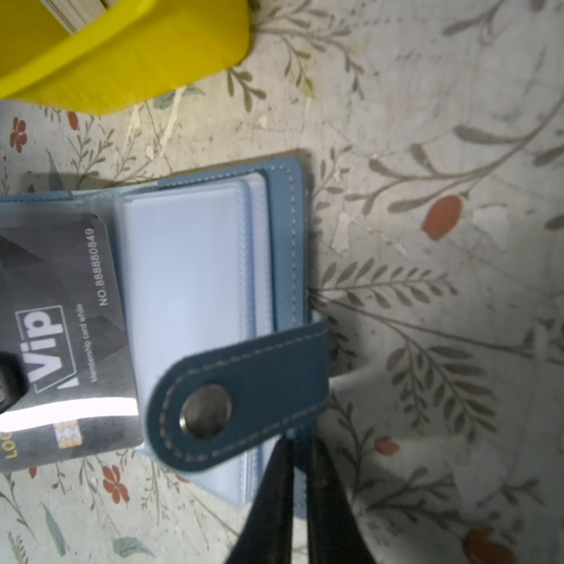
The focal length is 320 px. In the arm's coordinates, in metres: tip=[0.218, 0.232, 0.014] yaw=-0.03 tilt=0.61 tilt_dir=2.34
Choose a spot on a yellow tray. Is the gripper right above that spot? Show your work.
Yellow tray: at (155, 43)
Where the gripper would land: (305, 457)
Offset right in the picture ≈ -0.029 m
Offset up in the picture ≈ 0.105 m
Picture right, in the arm's axes = (cos(yaw), sin(yaw)) = (cos(-0.03), sin(-0.03)) = (1.000, -0.030)
Picture up, in the arm's axes = (-sin(yaw), cos(yaw)) = (0.030, 1.000)
Move = offset right × picture right + offset up × picture up = -0.029 × (1.000, -0.030) + 0.105 × (0.030, 1.000) = (-0.026, 0.106) m
Goal = tip + move = (0.218, 0.232) + (-0.026, 0.106) = (0.192, 0.338) m
Distance to move = √((-0.026)² + 0.106²) = 0.109 m
Lined up (within 0.02 m)? 0.109 ≥ 0.02, so no
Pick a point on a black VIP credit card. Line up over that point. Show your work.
Black VIP credit card: at (30, 280)
Where the gripper would land: (305, 457)
Offset right in the picture ≈ -0.088 m
Offset up in the picture ≈ 0.048 m
Picture right, in the arm's axes = (cos(yaw), sin(yaw)) = (cos(-0.03), sin(-0.03)) = (1.000, -0.030)
Picture up, in the arm's axes = (-sin(yaw), cos(yaw)) = (0.030, 1.000)
Move = offset right × picture right + offset up × picture up = -0.088 × (1.000, -0.030) + 0.048 × (0.030, 1.000) = (-0.087, 0.051) m
Goal = tip + move = (0.218, 0.232) + (-0.087, 0.051) = (0.131, 0.283) m
Distance to move = √((-0.087)² + 0.051²) = 0.101 m
Lined up already (within 0.02 m)? 0.101 ≥ 0.02, so no
